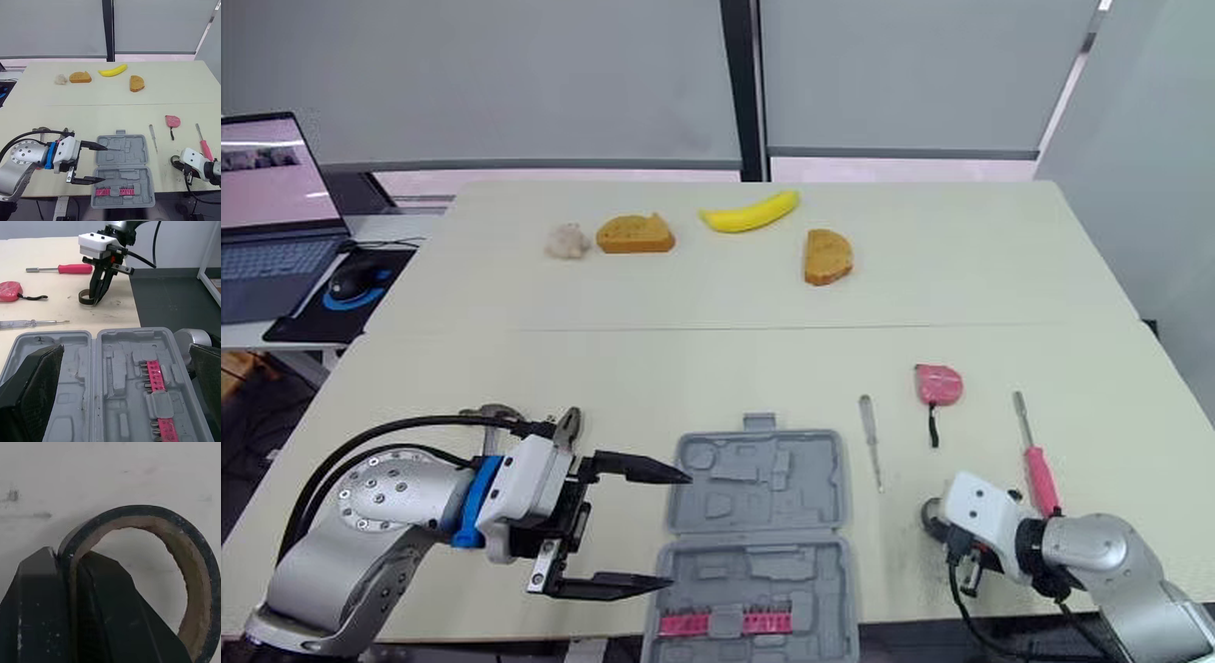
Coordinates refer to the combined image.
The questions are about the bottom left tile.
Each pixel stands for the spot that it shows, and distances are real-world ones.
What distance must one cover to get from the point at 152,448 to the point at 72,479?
0.086 feet

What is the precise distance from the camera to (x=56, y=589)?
7.4cm

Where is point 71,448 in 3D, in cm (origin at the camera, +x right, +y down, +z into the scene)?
(-1.1, -3.0, 11.4)

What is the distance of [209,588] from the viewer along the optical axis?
10.3 cm

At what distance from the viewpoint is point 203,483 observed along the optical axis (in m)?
0.120

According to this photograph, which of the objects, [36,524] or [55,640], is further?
[36,524]

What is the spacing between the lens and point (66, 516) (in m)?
0.110

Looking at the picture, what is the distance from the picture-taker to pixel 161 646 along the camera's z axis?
0.069 m

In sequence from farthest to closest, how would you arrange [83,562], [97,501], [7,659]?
[97,501]
[83,562]
[7,659]

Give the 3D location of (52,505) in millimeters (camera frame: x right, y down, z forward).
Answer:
(-16, -13, 109)

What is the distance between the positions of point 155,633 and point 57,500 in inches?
2.07

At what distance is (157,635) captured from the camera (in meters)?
0.071

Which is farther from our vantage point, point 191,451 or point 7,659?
point 191,451

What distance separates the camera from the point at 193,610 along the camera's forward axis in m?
0.106

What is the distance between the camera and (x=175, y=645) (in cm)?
7.1

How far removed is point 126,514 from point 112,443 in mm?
28
